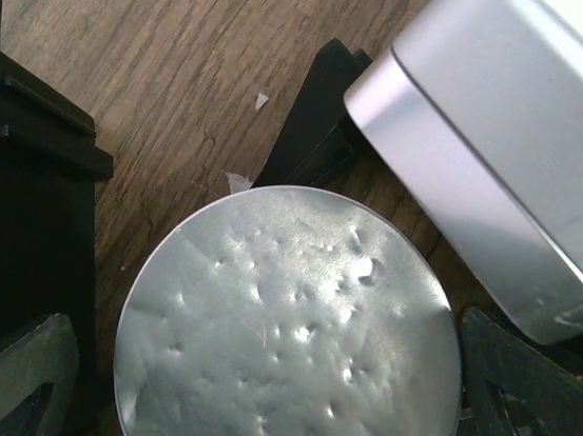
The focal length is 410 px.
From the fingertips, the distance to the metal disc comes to 0.8 cm.
